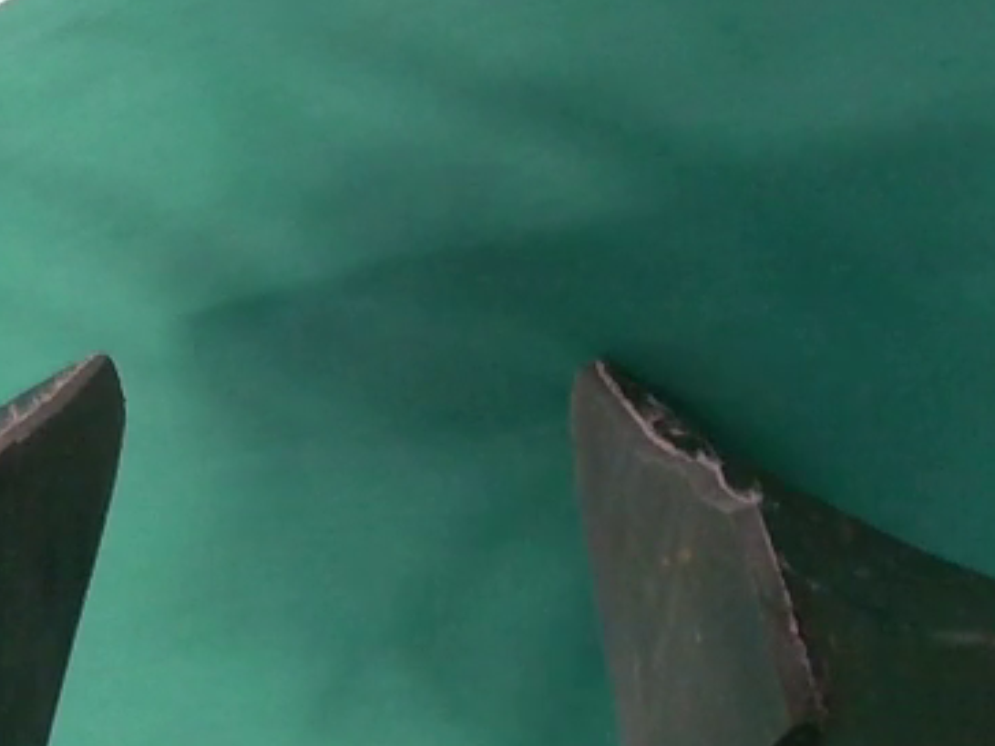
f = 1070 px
How far is the fingertip position from the green cloth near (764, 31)? Roughly is fine.
about 72 millimetres

